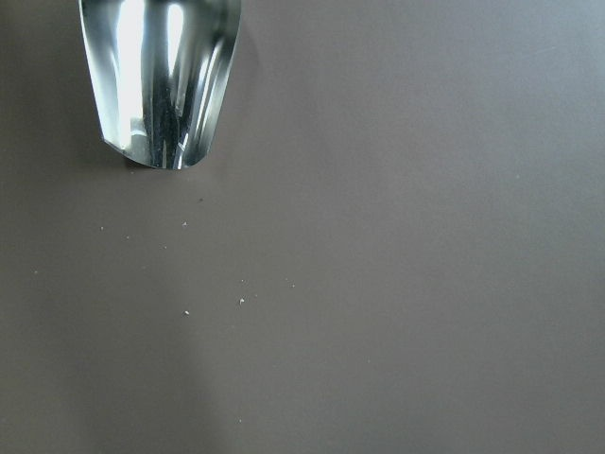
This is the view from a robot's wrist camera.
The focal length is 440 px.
Question: is the spot at pixel (388, 139) further away than 60 cm from cam
Answer: No

Question: is the spot at pixel (468, 199) further away than 70 cm from cam
Answer: No

Question: is the spot at pixel (120, 274) further away than 10 cm from cam
Answer: Yes

